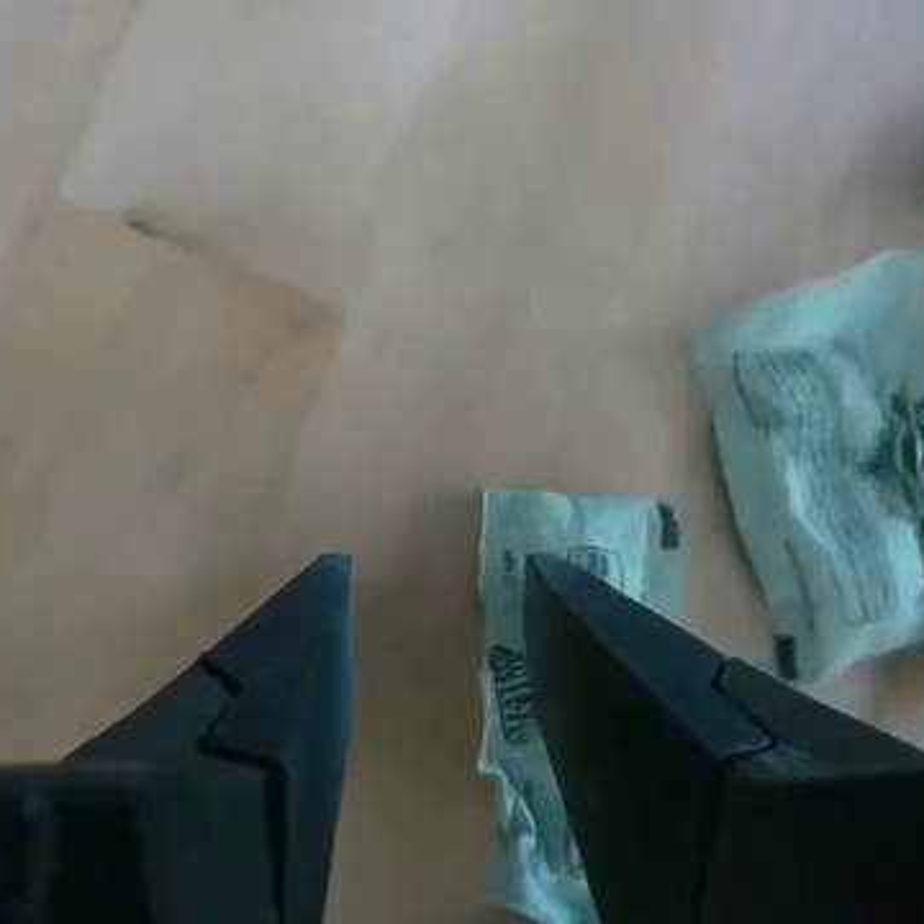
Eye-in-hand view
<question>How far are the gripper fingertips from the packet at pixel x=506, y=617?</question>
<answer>Around 0.7 centimeters, I'd say.</answer>
